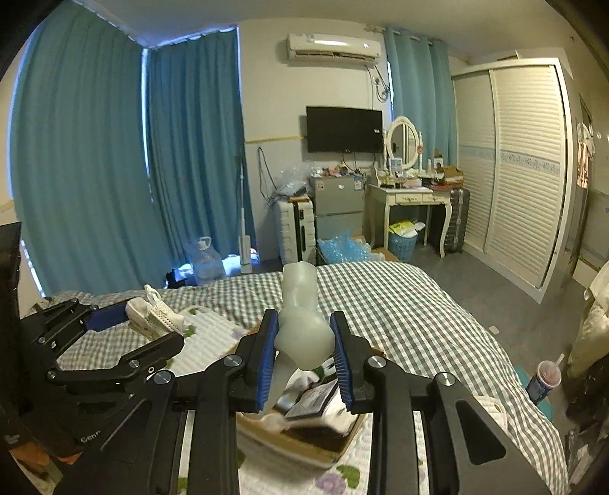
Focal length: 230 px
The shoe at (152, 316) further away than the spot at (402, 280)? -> No.
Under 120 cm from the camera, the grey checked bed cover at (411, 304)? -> Yes.
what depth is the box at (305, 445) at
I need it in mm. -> Somewhere near 205 mm.
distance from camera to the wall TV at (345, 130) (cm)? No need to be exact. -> Estimated at 188 cm.
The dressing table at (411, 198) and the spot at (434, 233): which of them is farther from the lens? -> The spot at (434, 233) is further.
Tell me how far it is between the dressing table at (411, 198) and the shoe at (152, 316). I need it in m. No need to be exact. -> Close to 2.07 m.
